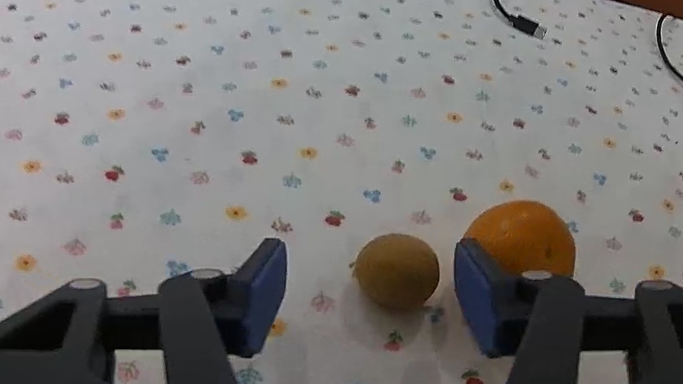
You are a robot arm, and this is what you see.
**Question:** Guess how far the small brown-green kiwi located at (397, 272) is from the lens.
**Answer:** The small brown-green kiwi located at (397, 272) sits about 17.2 centimeters away.

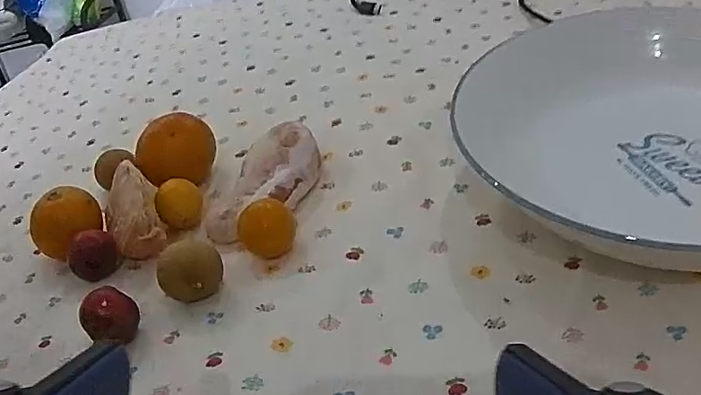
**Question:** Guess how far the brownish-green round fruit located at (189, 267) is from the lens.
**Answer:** The brownish-green round fruit located at (189, 267) sits about 27.1 centimeters away.

